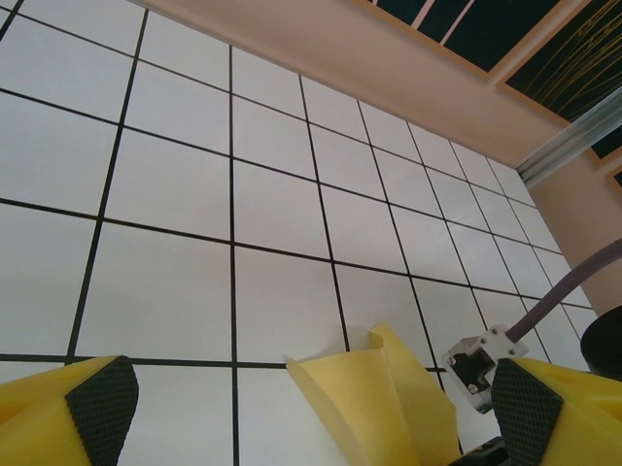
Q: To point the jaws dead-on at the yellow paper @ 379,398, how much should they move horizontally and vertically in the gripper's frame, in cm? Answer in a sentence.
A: The alignment correction needed for the yellow paper @ 379,398 in the tool frame is 5.4 centimetres right and 18.0 centimetres down.
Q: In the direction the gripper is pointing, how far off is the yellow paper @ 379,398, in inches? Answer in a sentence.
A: The gripper's remaining advance to be level with the yellow paper @ 379,398 is 5.8 inches.
